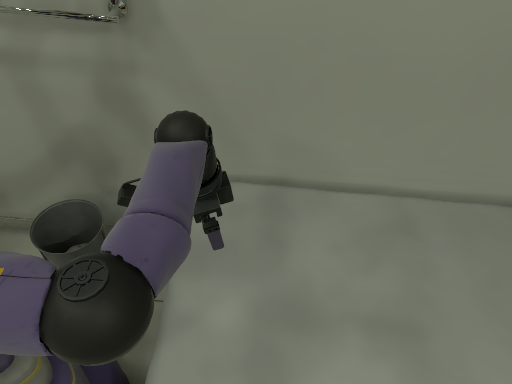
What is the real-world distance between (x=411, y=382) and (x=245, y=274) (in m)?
0.484

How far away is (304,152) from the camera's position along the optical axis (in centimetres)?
124.2

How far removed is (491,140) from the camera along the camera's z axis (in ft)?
3.832

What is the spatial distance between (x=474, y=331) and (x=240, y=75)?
92.7 cm

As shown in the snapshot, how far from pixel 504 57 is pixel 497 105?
5.99 inches

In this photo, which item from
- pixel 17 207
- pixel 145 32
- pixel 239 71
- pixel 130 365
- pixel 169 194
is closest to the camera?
pixel 169 194

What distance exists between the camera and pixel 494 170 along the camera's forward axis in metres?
1.259

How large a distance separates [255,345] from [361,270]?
1.248 ft

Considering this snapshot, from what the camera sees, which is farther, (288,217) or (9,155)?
(9,155)

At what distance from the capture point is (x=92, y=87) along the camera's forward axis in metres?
1.099

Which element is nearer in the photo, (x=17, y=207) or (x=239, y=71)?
(x=239, y=71)

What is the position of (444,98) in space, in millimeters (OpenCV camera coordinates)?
(529, -262, 1068)

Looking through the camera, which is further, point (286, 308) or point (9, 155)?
point (9, 155)

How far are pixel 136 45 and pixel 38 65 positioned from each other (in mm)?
298

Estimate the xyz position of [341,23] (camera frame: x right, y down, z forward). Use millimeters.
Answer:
(208, -411, 928)

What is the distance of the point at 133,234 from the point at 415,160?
1.133m

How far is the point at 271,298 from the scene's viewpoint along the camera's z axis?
3.361 ft

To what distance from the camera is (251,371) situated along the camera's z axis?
89.5 centimetres

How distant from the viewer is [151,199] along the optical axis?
0.336m

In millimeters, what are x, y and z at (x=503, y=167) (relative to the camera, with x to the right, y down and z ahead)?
(811, -80, 1247)

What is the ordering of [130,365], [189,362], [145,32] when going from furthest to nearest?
[130,365]
[145,32]
[189,362]

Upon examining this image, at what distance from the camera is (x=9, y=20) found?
37.95 inches

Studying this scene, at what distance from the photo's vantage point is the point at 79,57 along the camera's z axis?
40.57 inches
